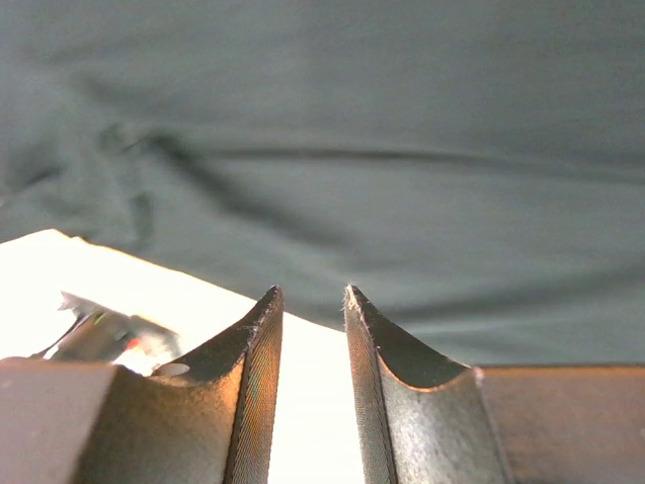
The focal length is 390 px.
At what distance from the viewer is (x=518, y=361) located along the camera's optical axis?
0.24m

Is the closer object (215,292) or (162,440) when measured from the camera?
(162,440)

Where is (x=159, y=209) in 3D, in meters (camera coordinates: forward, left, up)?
(0.314, 0.132, 0.027)

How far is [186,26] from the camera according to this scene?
8.05 inches

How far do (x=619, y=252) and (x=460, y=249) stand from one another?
7.1cm

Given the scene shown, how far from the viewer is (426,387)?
0.04 meters

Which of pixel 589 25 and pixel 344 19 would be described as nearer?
pixel 589 25

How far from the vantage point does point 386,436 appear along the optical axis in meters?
0.06

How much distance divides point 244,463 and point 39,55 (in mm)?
320

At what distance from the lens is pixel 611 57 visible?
140 millimetres

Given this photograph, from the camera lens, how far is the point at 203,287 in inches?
14.04

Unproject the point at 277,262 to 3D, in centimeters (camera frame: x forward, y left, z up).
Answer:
(28.7, 3.3, -1.5)

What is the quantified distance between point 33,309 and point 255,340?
27.83 inches

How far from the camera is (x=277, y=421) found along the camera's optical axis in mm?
457

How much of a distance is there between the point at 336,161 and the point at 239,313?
19.7 centimetres

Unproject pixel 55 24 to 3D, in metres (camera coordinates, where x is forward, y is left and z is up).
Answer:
(0.248, 0.173, 0.141)

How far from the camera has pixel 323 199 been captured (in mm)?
235

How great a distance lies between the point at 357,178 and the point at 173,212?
16.6cm

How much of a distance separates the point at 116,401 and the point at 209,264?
30.8 cm

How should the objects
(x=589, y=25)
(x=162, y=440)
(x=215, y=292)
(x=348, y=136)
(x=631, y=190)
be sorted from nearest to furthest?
(x=162, y=440), (x=589, y=25), (x=631, y=190), (x=348, y=136), (x=215, y=292)

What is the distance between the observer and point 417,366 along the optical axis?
0.07m

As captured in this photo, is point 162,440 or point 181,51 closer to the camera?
point 162,440

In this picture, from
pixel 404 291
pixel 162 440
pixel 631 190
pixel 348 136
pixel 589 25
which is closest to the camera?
pixel 162 440
